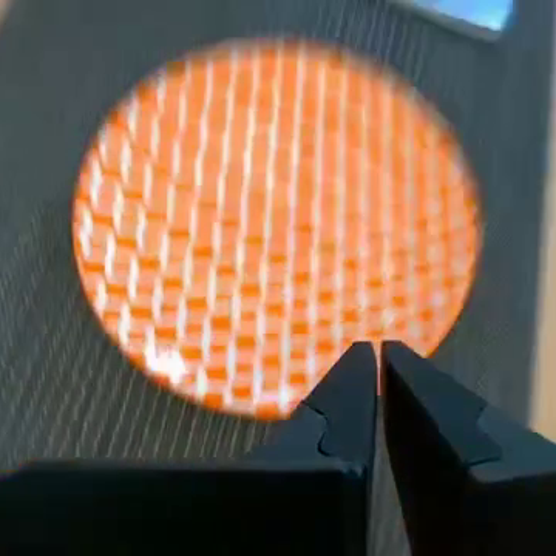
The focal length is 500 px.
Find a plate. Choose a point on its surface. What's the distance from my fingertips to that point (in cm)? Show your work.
Where the fingertips would meet: pixel (365, 370), depth ≈ 11.0 cm
Plate: pixel (283, 216), depth ≈ 28.7 cm
Forward = object depth - fingertip depth = 28.7 - 11.0 = 17.7 cm
Right of the fingertips ≈ -3.1 cm
Down from the fingertips ≈ -5.7 cm
Straight-line distance = √(forward² + right² + down²) = √(17.7² + (-3.1)² + (-5.7)²) = 18.9 cm
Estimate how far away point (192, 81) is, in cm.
29.5
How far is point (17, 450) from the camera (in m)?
0.237
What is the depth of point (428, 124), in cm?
31.0
